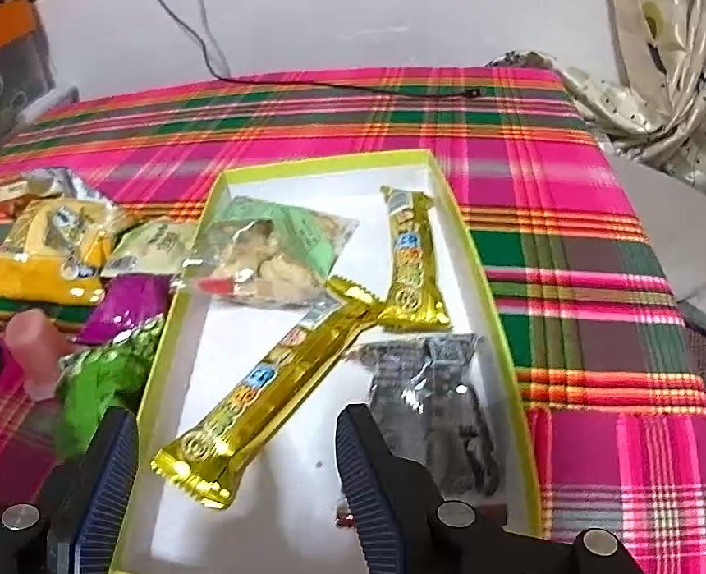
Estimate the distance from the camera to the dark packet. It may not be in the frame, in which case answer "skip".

It's 19.8 centimetres away.

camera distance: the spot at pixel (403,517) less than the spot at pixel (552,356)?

yes

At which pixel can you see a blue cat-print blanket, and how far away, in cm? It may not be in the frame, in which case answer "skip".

skip

